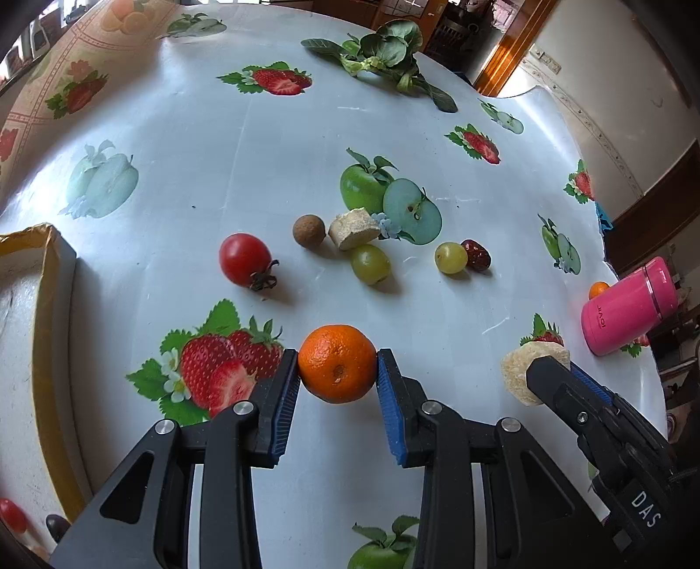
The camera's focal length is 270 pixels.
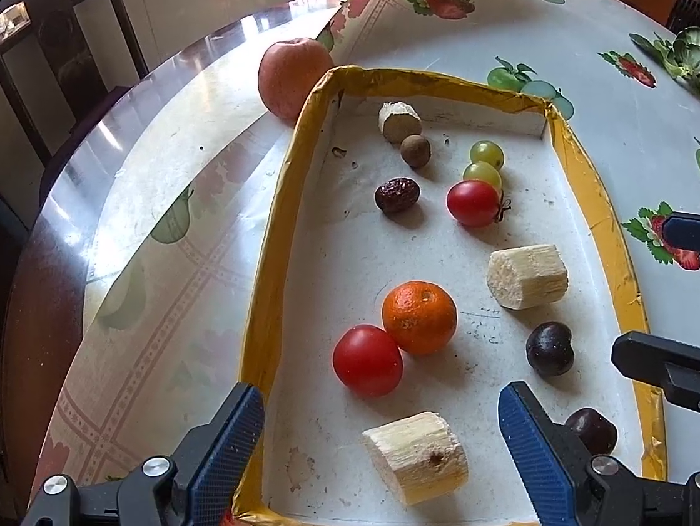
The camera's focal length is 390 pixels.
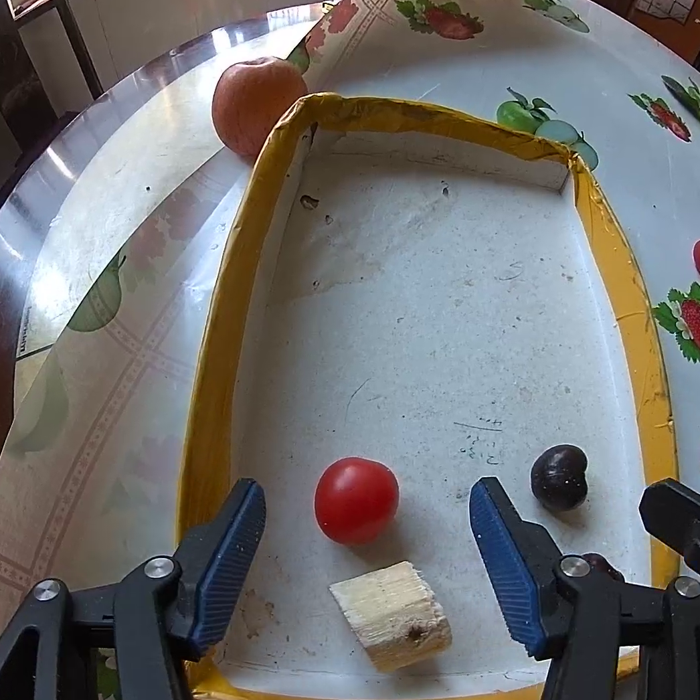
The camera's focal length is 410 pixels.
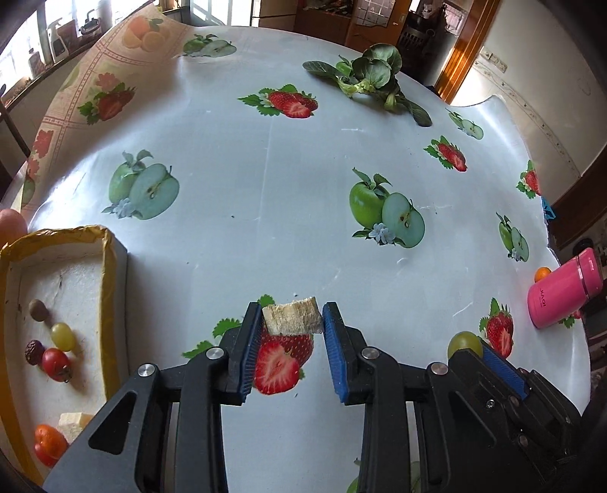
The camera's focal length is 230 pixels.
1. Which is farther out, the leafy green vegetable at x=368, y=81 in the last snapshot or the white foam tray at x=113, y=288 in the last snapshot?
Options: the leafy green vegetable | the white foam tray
the leafy green vegetable
